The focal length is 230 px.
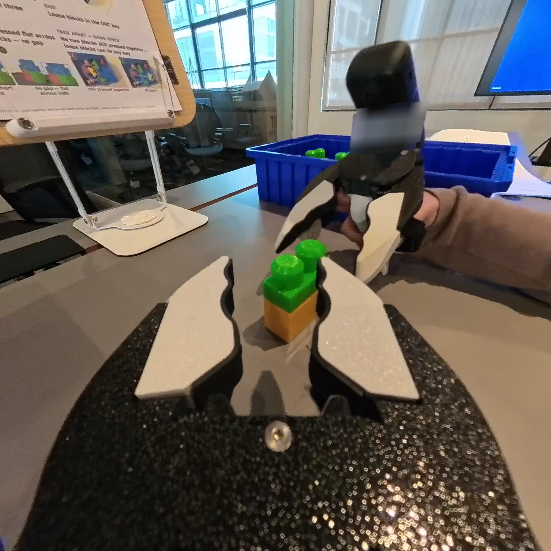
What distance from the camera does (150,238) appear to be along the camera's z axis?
0.381 metres

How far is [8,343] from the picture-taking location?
0.224 meters

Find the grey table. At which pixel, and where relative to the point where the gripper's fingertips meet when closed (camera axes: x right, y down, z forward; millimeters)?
[89, 304], offset (-213, 42, 120)

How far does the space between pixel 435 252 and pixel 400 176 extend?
0.405 ft

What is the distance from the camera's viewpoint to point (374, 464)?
4.6 centimetres

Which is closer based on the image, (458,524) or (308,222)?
(458,524)

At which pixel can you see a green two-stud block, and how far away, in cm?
(287,287), 18.4 cm

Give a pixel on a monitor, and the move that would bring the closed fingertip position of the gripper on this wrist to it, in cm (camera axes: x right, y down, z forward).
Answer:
(525, 44), offset (176.4, -162.1, 149.0)

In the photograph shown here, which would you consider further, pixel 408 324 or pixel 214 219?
pixel 214 219

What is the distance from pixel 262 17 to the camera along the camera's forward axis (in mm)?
3732

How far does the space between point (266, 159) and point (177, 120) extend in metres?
0.170

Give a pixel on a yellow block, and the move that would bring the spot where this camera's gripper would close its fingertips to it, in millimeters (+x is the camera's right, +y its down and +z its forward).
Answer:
[286, 323], offset (9, 51, 56)

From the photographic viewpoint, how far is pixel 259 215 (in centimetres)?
45.8

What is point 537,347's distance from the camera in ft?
0.670

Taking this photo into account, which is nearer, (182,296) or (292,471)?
(292,471)

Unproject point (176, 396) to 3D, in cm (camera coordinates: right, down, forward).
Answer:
(-2.6, 3.2, 6.1)

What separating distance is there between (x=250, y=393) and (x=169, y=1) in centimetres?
684.8

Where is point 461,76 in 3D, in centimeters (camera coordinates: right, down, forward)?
(225.6, -241.3, 280.6)

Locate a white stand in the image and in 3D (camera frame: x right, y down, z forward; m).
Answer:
[106, 119], at (-0.237, -0.219, 0.325)

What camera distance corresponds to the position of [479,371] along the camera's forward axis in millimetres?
189

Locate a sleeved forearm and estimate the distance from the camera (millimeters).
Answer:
(477, 238), 243 millimeters

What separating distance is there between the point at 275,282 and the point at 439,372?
12.8cm

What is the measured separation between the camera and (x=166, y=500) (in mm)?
41
